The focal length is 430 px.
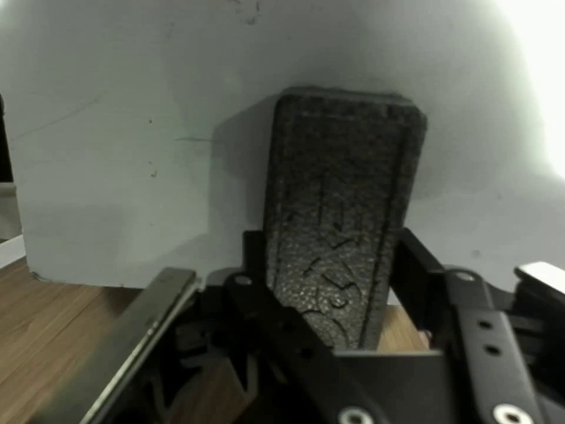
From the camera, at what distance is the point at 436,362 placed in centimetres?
9.6

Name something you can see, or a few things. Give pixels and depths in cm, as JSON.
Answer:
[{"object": "dark grey block", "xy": [342, 201], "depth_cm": 16.0}]

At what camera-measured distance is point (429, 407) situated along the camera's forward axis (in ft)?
0.275

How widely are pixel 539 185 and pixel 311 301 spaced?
99mm

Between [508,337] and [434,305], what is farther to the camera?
[434,305]

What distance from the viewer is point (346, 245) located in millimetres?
164

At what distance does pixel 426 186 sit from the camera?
179 mm

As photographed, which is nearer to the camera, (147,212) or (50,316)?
(147,212)

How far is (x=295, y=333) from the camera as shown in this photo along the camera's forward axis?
0.094 metres

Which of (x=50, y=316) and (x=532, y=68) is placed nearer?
(x=532, y=68)

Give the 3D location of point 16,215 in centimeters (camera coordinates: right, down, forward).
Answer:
(-78.0, 0.9, 121.7)

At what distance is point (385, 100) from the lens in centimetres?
15.8

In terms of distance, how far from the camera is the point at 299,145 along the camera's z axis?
156mm

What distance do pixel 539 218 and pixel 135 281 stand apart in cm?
17.5

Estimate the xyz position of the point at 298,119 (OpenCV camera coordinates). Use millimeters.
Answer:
(6, -33, 154)

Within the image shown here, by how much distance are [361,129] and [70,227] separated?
0.459 ft

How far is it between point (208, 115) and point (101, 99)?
0.047 metres

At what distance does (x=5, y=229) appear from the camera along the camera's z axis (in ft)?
4.035
